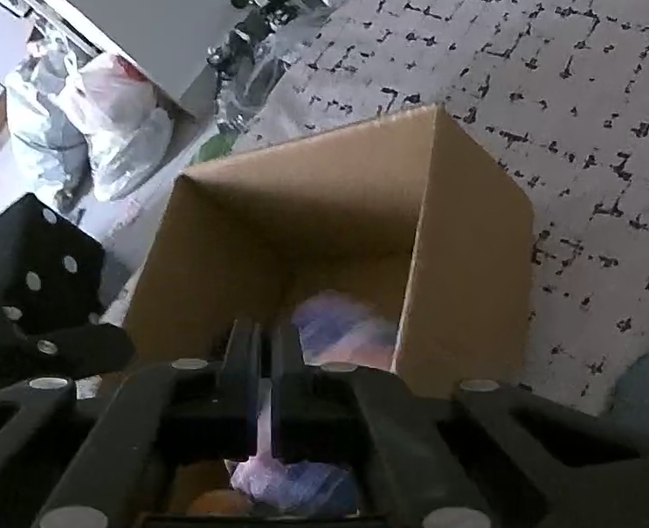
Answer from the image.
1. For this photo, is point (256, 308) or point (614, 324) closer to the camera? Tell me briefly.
The nearer to the camera, of point (256, 308) and point (614, 324), is point (614, 324).
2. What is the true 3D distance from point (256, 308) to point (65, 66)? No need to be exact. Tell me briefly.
The vector from point (256, 308) to point (65, 66) has a length of 4 feet.
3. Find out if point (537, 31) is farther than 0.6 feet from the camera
Yep.
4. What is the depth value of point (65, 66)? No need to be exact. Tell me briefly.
Relative to the camera, point (65, 66) sits at a depth of 4 feet.
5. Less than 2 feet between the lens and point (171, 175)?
Nope.
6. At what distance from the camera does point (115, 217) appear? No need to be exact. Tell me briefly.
The estimated depth of point (115, 217) from the camera is 4 feet.
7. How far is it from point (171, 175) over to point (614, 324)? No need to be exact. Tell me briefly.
Straight-line distance, point (171, 175) to point (614, 324): 4 feet.
